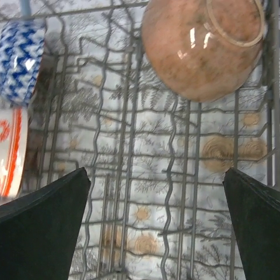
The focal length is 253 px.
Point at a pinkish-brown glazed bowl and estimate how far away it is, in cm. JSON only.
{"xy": [202, 44], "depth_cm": 21.2}
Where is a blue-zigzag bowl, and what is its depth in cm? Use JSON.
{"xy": [18, 58], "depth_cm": 28.1}
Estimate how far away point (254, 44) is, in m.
0.22
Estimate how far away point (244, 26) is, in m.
0.22
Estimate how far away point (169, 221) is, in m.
0.30
